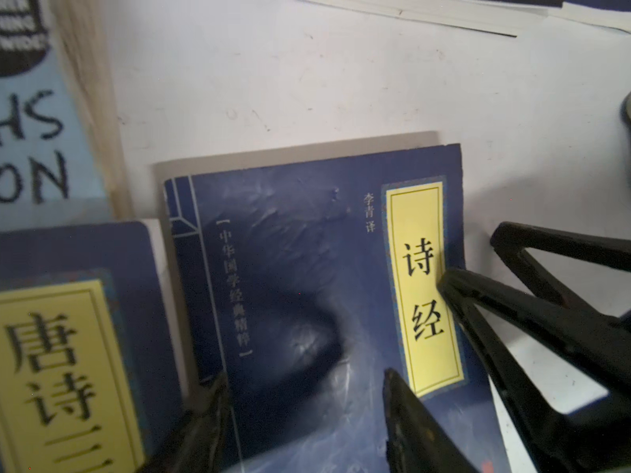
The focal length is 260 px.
[request] Is the dark blue book near [52, 386] on the gripper's right or left side? Answer in a sentence.
[reply] To grasp the dark blue book near [52, 386], the jaws have to slide left.
